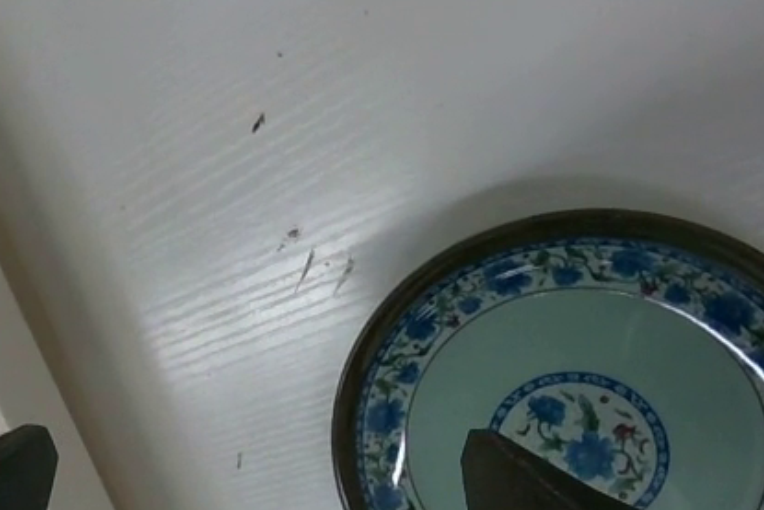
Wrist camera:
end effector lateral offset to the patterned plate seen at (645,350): 11.1 cm right
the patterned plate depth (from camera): 20.9 cm
